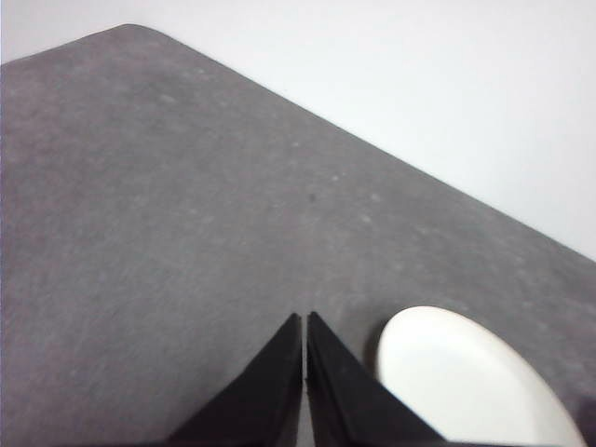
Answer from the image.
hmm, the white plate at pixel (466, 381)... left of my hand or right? Pretty sure it's right.
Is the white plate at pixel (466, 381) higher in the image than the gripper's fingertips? No.
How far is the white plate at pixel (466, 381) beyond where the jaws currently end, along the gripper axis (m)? Still 0.201 meters.
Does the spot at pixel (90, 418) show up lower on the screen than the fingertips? Yes.
